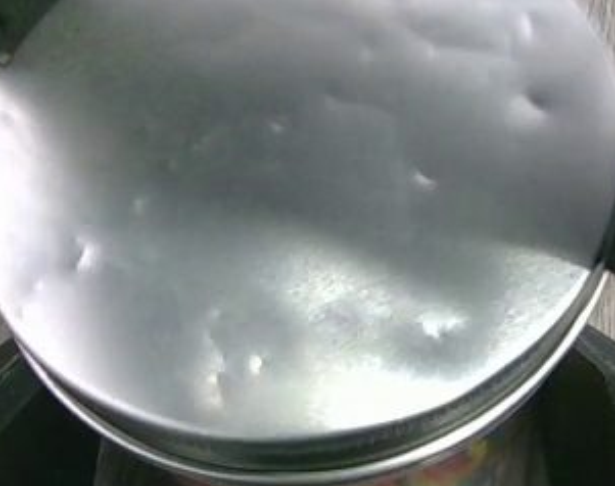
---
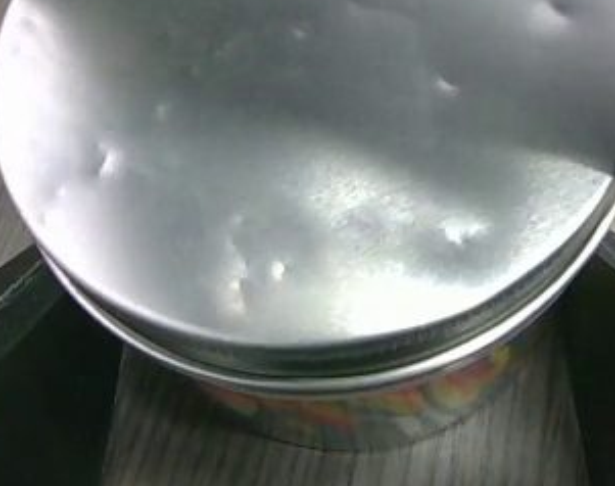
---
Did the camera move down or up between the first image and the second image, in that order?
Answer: Down.
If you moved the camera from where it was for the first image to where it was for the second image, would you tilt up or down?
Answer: Down.
